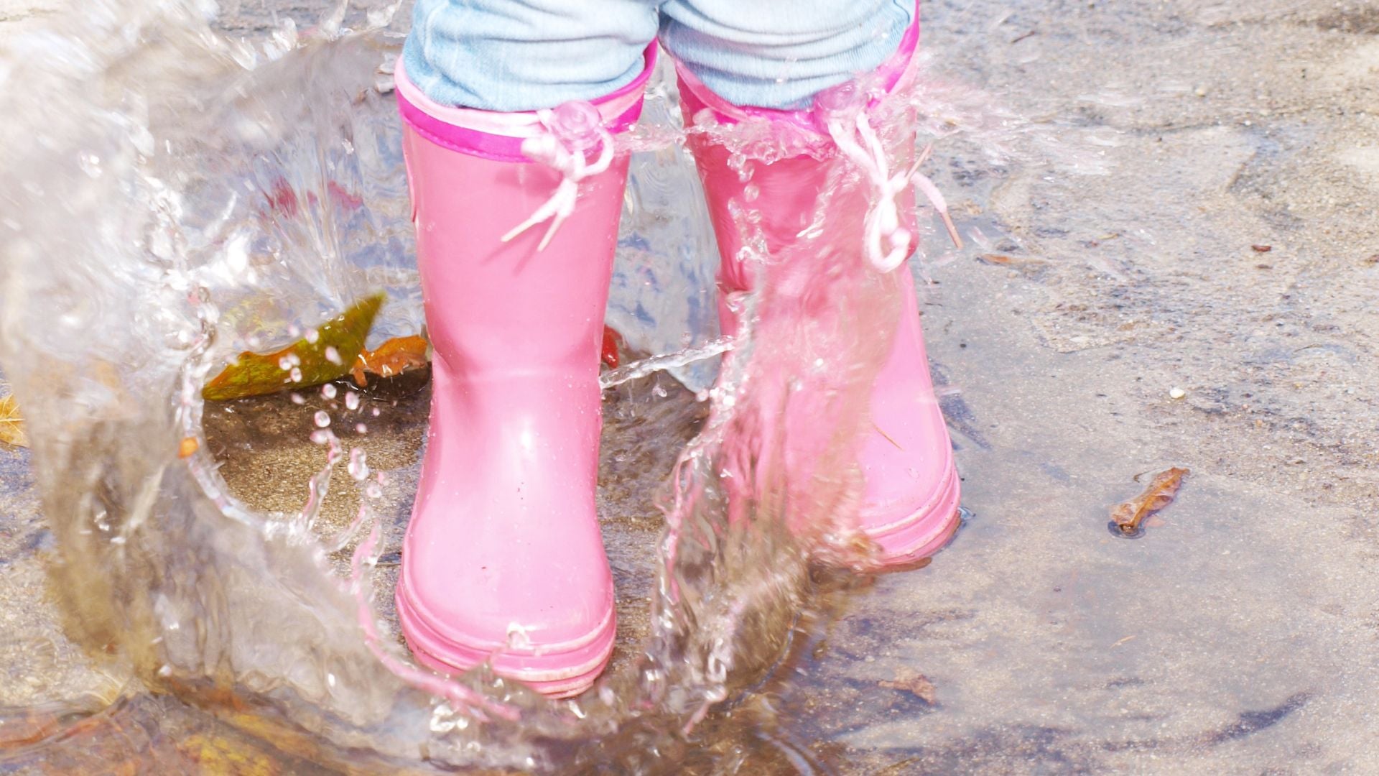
Query: How far back from the lens is the white drawstring lace near column 887, row 188? Roughly is fine. Answer in a sentence.
Result: Looking through the camera, the white drawstring lace near column 887, row 188 is about 76 centimeters away.
Query: How far back from the lens is the lace knot near column 566, row 160? Roughly is fine. Answer in a sentence.
Result: Looking through the camera, the lace knot near column 566, row 160 is about 73 centimeters away.
Query: How far back from the lens is the magenta band on boot near column 508, row 124? Roughly is fine. Answer in a sentence.
Result: Looking through the camera, the magenta band on boot near column 508, row 124 is about 72 centimeters away.
